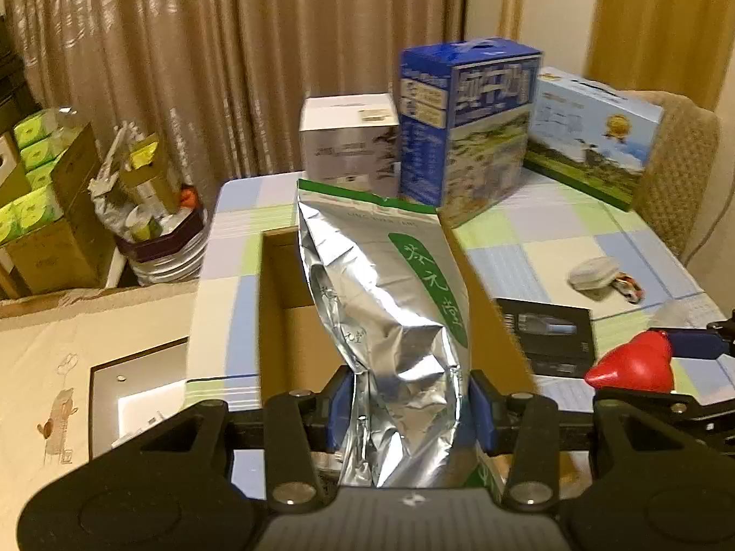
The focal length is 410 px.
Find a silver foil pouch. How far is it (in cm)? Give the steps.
Pixel: (383, 276)
Edges: (334, 340), (467, 318)
Size in pixels = √((467 - 334)² + (340 - 318)²) = 135 px
Physical size ≈ 4.9 cm
Distance from the camera = focal length · physical size / size in pixels = 410 · 4.9 / 135 = 14.9 cm
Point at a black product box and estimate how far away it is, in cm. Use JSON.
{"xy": [555, 335], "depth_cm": 45.5}
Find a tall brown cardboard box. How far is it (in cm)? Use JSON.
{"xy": [66, 254], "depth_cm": 80.5}
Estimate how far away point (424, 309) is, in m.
0.139
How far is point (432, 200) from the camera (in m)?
0.597
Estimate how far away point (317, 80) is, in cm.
140.6
